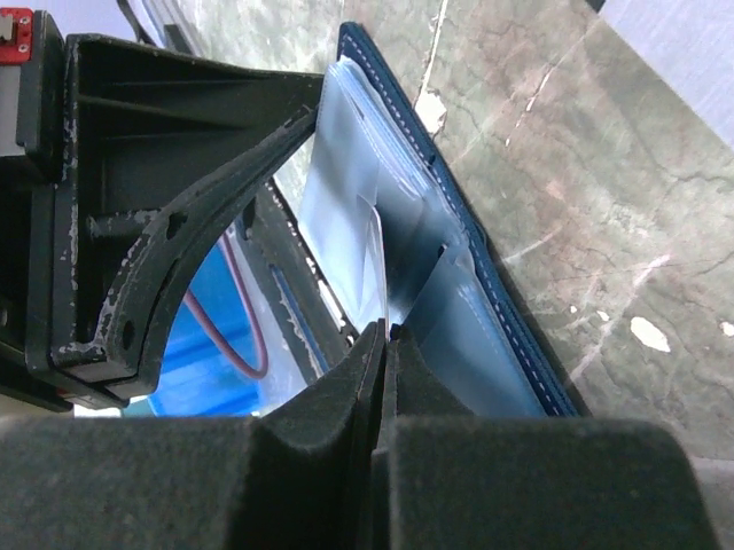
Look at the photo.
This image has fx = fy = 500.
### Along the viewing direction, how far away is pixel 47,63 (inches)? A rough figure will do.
Maybe 5 inches.

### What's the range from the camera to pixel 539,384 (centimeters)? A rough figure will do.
The depth is 12 centimeters.

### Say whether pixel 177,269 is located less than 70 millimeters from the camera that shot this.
Nope.

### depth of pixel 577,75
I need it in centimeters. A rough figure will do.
Close to 9 centimeters.

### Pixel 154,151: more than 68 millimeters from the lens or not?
Yep.

